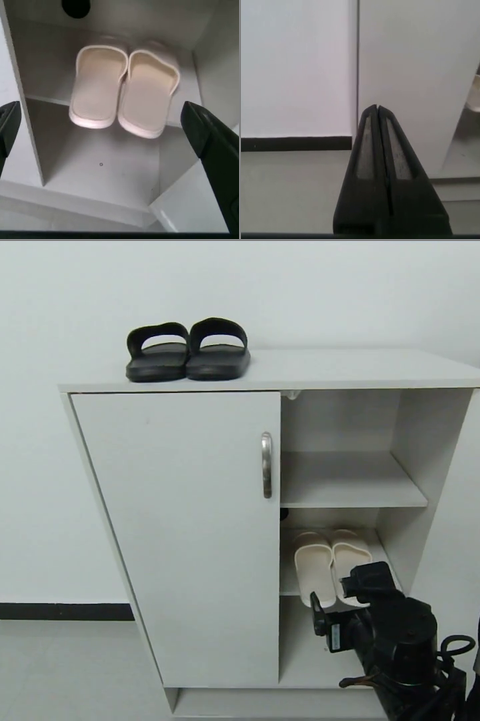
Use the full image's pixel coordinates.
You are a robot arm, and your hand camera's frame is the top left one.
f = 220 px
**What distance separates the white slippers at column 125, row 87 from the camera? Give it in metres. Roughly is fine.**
0.36 m or so.

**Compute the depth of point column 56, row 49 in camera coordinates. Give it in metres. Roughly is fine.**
Somewhere near 0.40 m.

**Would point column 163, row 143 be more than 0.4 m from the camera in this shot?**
Yes.

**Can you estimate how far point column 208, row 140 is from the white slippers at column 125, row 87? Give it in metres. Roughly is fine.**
I'd say 0.26 m.

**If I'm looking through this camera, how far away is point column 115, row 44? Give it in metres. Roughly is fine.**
Point column 115, row 44 sits about 0.37 m away.

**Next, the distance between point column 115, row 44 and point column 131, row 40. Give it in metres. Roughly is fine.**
My estimate is 0.11 m.

